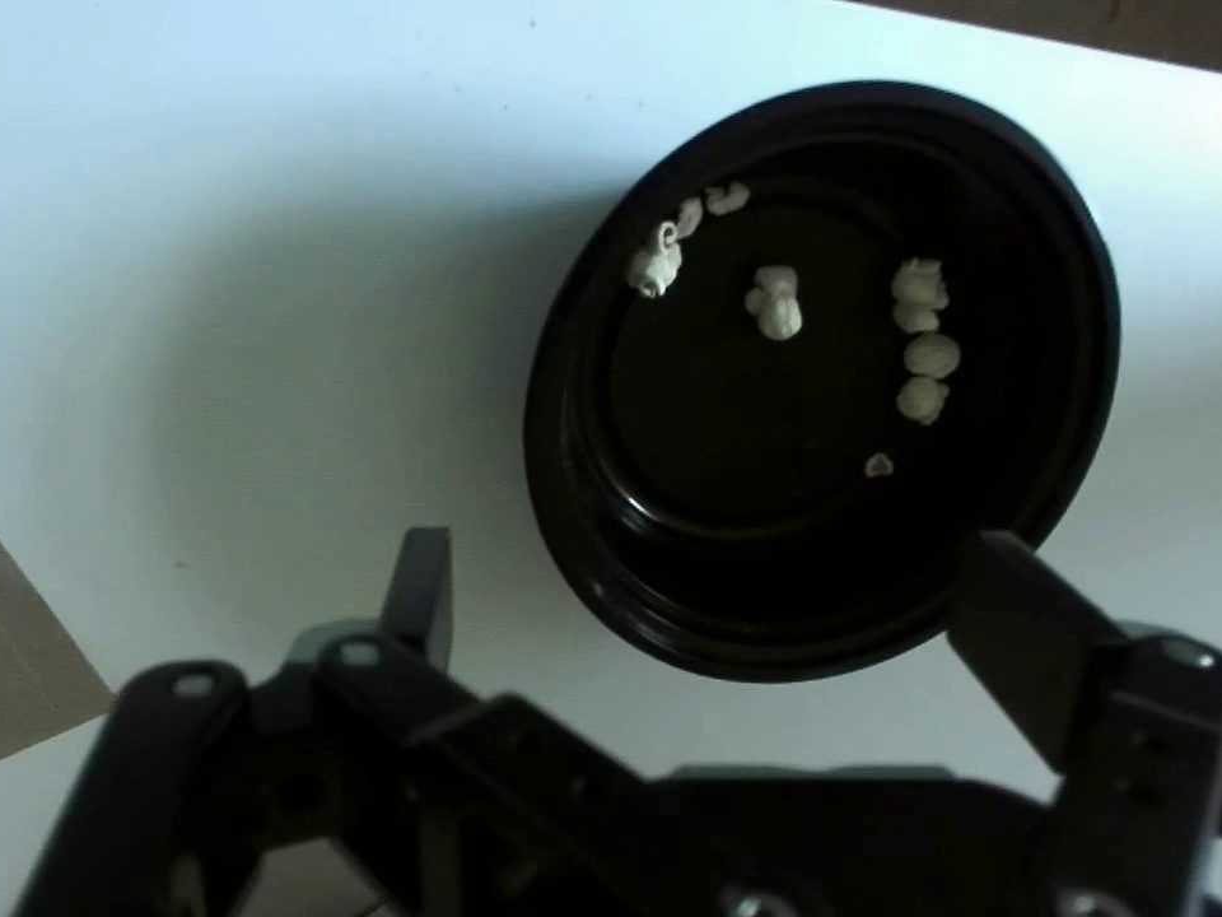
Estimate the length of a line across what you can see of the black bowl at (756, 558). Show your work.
Actual size ≈ 17.6 cm
Opposite edges: (576, 591), (1059, 168)
Apparent size = √((1059 - 576)² + (591 - 168)²) = 642 px
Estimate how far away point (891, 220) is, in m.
0.30
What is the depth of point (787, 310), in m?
0.29
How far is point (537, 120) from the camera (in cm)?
27.8
